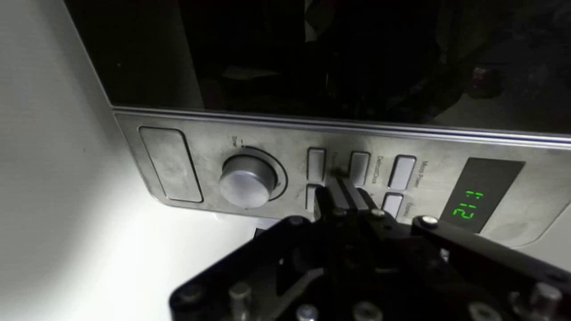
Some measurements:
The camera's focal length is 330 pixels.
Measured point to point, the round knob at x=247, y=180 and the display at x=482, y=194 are 11.7 cm apart.
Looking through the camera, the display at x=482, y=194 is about 16.0 cm away.
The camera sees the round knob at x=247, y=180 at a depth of 16.9 cm.
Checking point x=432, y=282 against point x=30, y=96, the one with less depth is point x=432, y=282.
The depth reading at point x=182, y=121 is 16.3 cm.
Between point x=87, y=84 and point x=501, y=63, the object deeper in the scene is point x=87, y=84.
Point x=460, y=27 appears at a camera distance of 11.6 cm.
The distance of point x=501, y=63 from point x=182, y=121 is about 13.9 cm.
